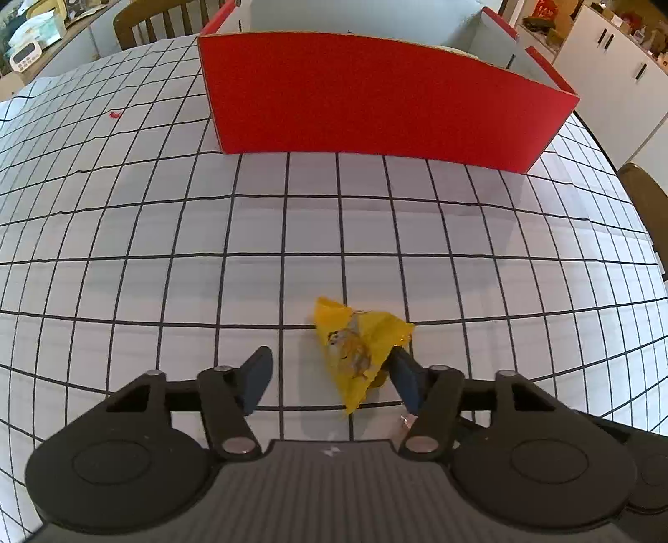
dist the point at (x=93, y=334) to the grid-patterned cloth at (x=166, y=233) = 8.8 centimetres
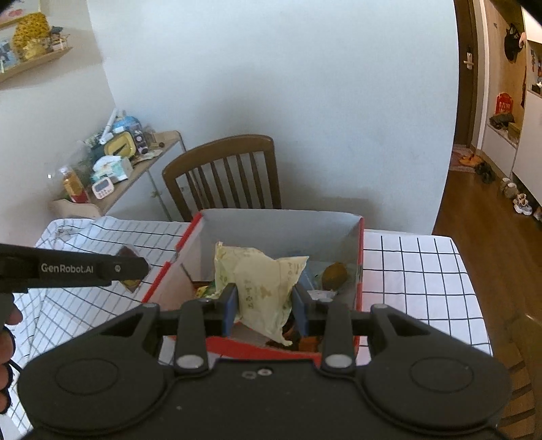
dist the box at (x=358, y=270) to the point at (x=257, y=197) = 85.2 centimetres
